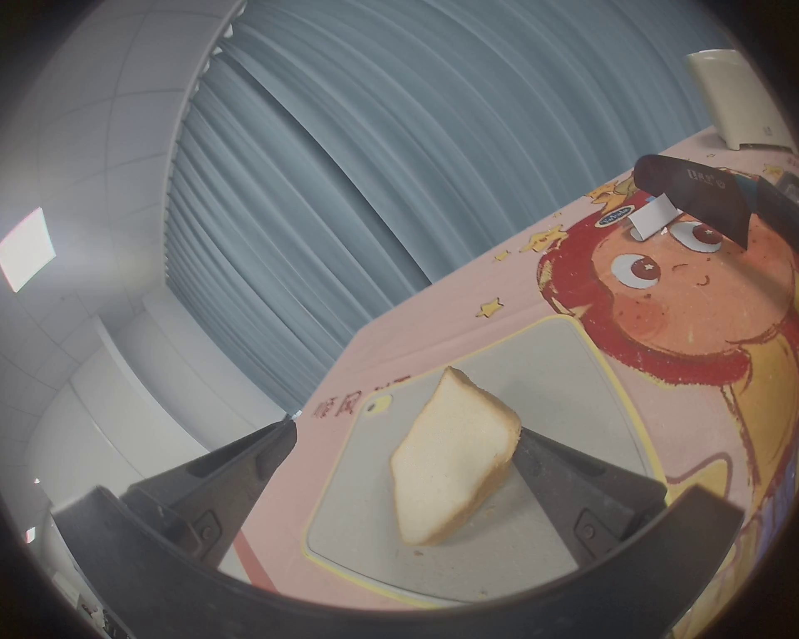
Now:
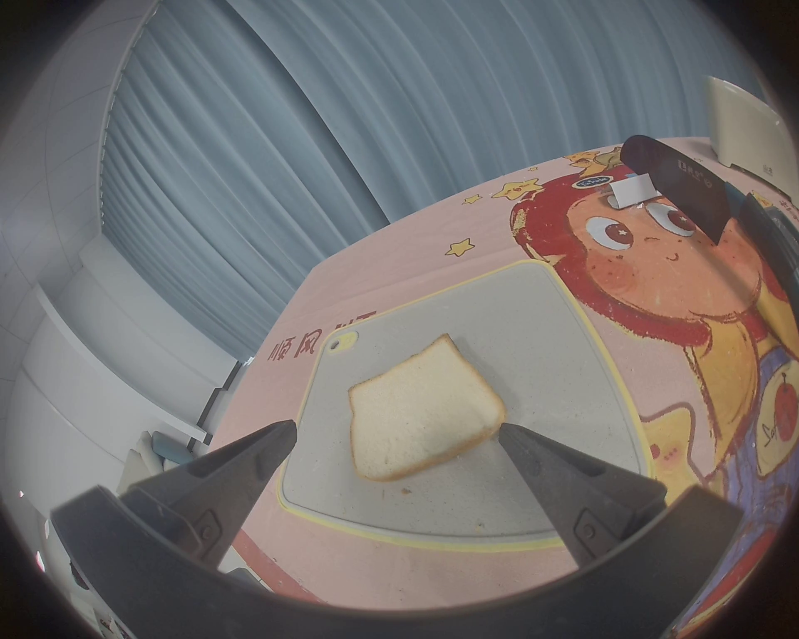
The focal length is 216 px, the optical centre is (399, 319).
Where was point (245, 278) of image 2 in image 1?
[299, 337]
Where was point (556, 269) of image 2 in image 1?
[582, 322]
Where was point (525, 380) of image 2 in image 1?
hidden
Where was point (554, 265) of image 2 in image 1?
[580, 317]
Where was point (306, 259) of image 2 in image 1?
[356, 322]
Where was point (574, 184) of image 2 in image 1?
[597, 222]
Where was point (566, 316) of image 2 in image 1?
[591, 373]
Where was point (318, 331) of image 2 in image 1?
[359, 393]
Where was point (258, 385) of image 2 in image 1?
[301, 439]
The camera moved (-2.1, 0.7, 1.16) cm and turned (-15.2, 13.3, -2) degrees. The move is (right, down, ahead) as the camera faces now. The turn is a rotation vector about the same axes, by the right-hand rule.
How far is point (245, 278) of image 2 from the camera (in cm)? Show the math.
In image 1: (299, 337)
Lens distortion: too large to triangulate
Depth by eye ≈ 138.8 cm
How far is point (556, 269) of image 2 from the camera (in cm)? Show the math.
In image 1: (582, 322)
Lens distortion: too large to triangulate
Depth by eye ≈ 15.2 cm
